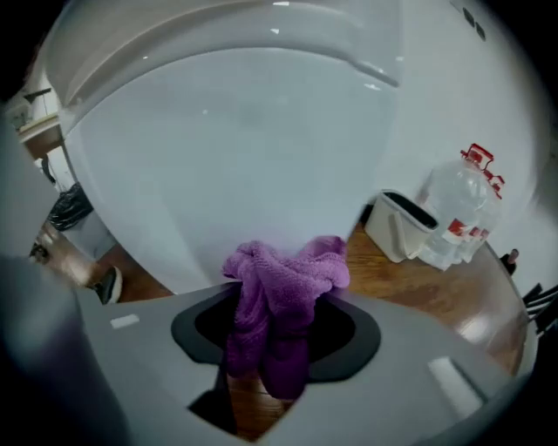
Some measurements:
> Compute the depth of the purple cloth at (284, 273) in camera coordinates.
0.08 metres
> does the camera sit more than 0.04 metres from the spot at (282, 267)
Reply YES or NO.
YES
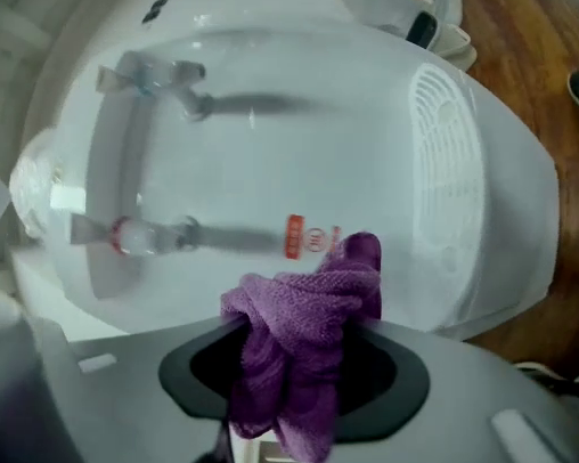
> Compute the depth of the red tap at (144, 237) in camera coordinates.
0.07 metres
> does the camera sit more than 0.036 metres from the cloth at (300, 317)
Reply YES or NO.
YES
